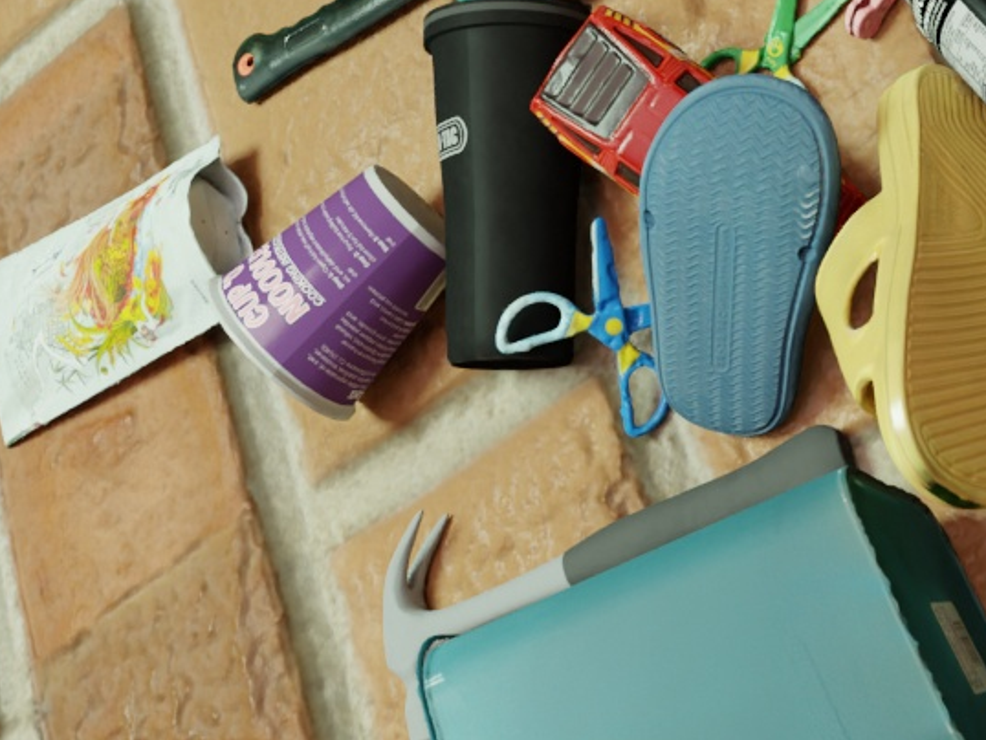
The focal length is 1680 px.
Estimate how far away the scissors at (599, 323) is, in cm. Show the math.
Edge pixels: (520, 295), (655, 429)
Real span across the line of sight ≈ 10.6 cm
Apparent span = √((655 - 520)² + (429 - 295)²) = 190 px
Distance from the camera = focal length · real span / apparent span = 1680 · 10.6 / 190 = 93.7 cm
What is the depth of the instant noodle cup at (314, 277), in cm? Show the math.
Edge pixels: (412, 190), (264, 370)
Real span across the line of sight ≈ 14.5 cm
Apparent span = √((412 - 264)² + (370 - 190)²) = 233 px
Distance from the camera = focal length · real span / apparent span = 1680 · 14.5 / 233 = 104.5 cm
